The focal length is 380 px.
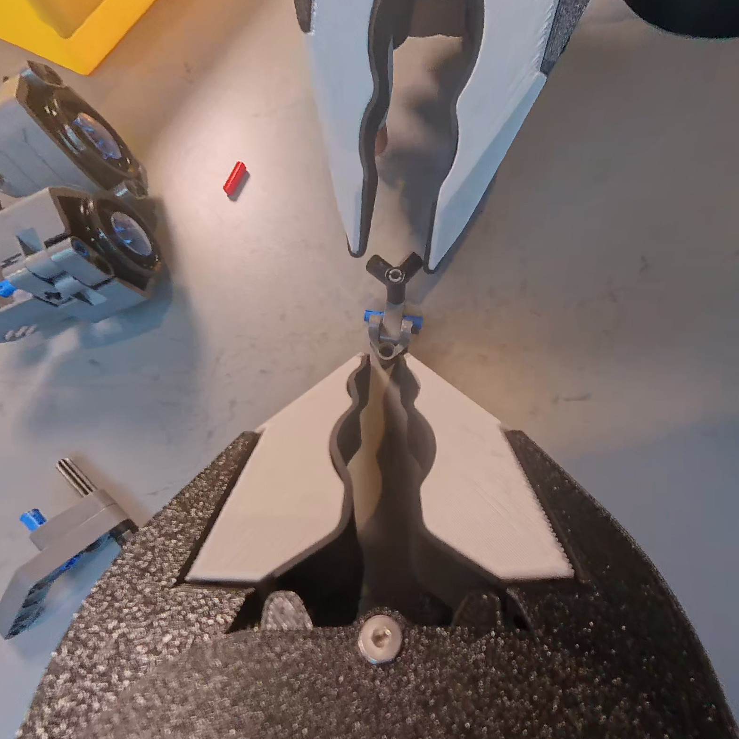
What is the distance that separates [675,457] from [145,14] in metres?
0.33

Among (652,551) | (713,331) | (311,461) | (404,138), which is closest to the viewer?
(311,461)

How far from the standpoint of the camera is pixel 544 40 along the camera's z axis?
0.11 meters

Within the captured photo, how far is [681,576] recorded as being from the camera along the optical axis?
4.92 inches

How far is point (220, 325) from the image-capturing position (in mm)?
165

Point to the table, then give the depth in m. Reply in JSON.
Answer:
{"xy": [243, 318], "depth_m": 0.165}

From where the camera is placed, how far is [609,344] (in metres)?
0.15

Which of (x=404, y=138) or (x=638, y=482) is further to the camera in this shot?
(x=404, y=138)

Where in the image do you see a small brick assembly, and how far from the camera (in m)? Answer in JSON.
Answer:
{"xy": [391, 313], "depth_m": 0.150}

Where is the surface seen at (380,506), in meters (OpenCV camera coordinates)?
(0.005, 0.052, 0.139)

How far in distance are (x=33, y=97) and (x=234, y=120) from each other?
0.08m

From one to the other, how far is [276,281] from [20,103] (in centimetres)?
9.2

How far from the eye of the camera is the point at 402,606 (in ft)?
0.42

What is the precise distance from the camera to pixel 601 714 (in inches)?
1.59

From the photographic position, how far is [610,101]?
0.19 meters

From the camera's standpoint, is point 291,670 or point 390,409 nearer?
point 291,670

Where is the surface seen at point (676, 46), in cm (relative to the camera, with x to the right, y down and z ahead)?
(15.9, -16.5, 20.0)

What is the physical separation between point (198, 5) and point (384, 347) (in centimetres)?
21.6

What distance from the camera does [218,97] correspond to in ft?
0.66
